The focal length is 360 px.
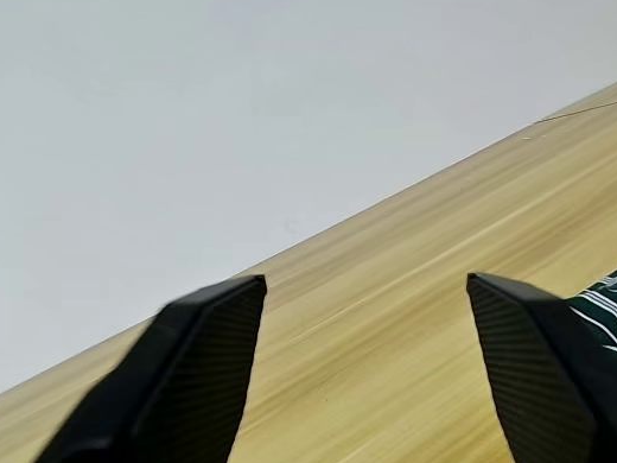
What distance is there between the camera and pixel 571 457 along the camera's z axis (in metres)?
0.050

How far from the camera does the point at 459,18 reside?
623mm

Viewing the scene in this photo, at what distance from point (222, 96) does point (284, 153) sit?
0.389ft

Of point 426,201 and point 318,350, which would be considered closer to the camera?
point 318,350

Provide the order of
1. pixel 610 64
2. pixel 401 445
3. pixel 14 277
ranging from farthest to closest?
1. pixel 610 64
2. pixel 14 277
3. pixel 401 445

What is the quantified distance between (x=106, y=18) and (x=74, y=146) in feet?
0.549

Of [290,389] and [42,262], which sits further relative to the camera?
[42,262]

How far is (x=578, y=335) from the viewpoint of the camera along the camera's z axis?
2.27 inches

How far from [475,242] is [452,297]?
10.0 centimetres

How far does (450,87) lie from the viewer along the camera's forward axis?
64.8cm

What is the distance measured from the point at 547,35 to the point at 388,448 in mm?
782

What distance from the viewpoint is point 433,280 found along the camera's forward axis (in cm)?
37.5

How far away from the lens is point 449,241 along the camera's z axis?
43.6 cm

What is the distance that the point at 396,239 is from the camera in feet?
1.686

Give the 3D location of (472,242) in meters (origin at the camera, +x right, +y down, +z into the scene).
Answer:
(0.193, 0.013, 0.408)

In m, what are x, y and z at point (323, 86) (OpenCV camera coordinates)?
(0.025, -0.230, 0.602)

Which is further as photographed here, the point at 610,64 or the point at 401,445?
the point at 610,64

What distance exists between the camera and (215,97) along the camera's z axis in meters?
0.560

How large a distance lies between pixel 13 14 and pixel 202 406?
606 mm

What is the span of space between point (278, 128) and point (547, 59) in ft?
1.742

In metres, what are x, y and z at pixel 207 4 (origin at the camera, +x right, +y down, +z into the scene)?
(-0.137, -0.308, 0.540)

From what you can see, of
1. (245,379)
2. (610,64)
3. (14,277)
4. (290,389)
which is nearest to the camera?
(245,379)

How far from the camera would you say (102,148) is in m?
0.528
